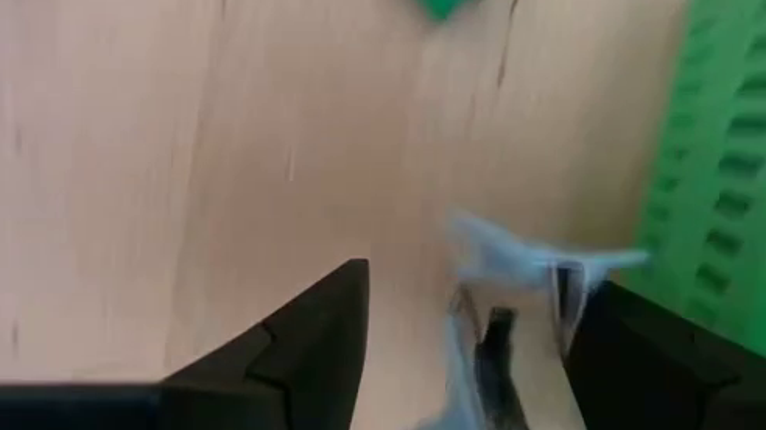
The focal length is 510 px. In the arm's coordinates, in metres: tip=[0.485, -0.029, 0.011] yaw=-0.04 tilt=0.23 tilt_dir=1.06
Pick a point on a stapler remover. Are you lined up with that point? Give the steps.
Stapler remover: pixel (506, 340)
Going straight down, the gripper lands at: (453, 261)
Gap right in the picture ≈ 0.014 m
Gap up in the picture ≈ -0.020 m
Picture right, in the arm's axes = (cos(yaw), sin(yaw)) = (cos(-0.04), sin(-0.04)) = (0.999, -0.040)
Picture up, in the arm's axes = (-sin(yaw), cos(yaw)) = (0.040, 0.999)
Move = gap right · picture right + gap up · picture up = 0.014 · (0.999, -0.040) + (-0.020) · (0.040, 0.999) = (0.013, -0.021) m
Target = tip + move = (0.485, -0.029) + (0.013, -0.021) = (0.498, -0.050) m
Distance to move = √(0.013² + (-0.021)²) = 0.025 m
Lined up (within 0.02 m)? 0.025 ≥ 0.02, so no
